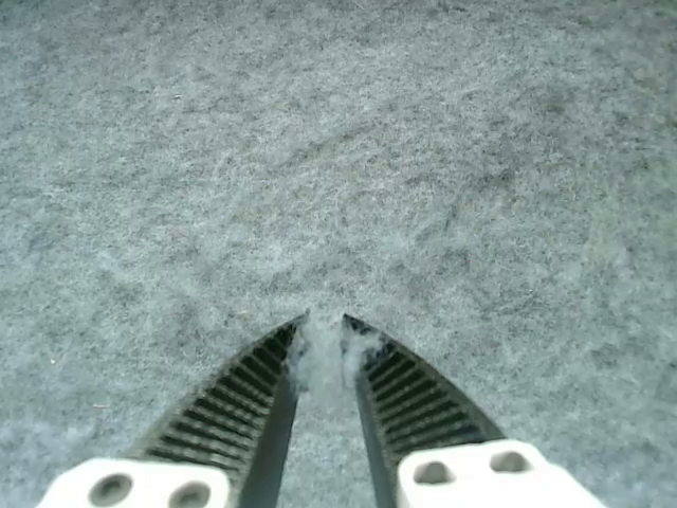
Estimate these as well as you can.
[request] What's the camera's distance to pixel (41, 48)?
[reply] Roughly 0.242 metres
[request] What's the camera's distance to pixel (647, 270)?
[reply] Roughly 0.174 metres
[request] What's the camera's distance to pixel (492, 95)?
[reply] Roughly 0.212 metres
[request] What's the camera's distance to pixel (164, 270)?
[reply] Roughly 0.184 metres
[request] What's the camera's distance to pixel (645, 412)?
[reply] Roughly 0.153 metres
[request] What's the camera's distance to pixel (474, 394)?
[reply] Roughly 0.159 metres
